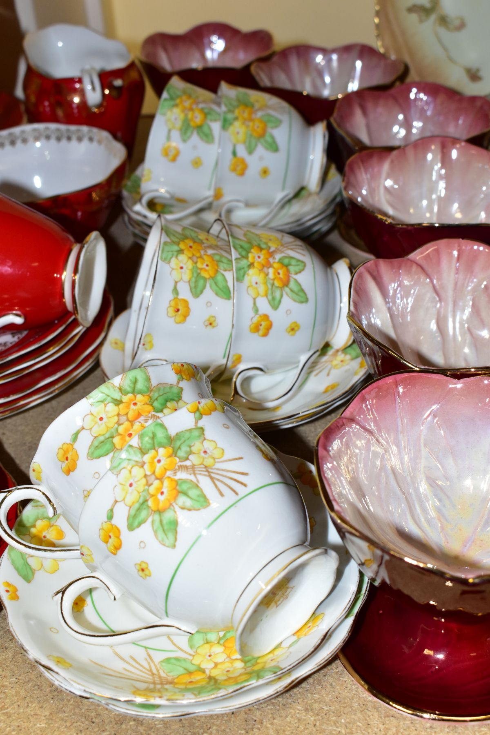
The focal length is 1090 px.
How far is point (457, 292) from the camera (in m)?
0.445
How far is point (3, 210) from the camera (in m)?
0.452
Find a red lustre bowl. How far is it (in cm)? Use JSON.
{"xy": [325, 76], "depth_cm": 69.8}
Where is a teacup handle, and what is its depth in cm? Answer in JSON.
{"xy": [109, 637], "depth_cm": 34.4}
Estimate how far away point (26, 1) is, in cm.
72.3
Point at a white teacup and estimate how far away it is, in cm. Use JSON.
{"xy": [203, 537], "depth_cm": 33.5}
